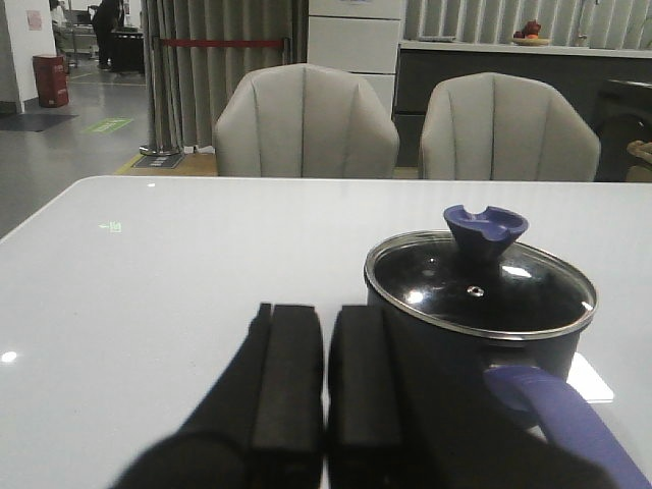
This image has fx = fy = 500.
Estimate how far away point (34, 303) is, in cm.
49.1
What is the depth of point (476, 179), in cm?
129.9
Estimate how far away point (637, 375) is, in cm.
43.0
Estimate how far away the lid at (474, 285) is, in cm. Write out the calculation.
Actual size ≈ 16.4 cm
Endpoints: (365, 268), (595, 305)
Size in the image = √((595 - 365)² + (305 - 268)²) = 233 px
Depth = focal length · actual size / size in the image = 500 · 16.4 / 233 = 35.2 cm
